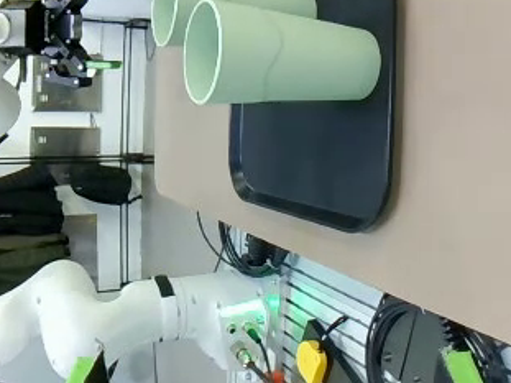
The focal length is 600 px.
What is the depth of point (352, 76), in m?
0.51
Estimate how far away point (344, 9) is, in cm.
56.1
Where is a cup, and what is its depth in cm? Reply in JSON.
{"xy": [248, 55], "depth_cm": 44.8}
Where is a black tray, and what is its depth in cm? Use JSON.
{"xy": [308, 160], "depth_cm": 63.8}
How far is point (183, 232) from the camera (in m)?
3.70
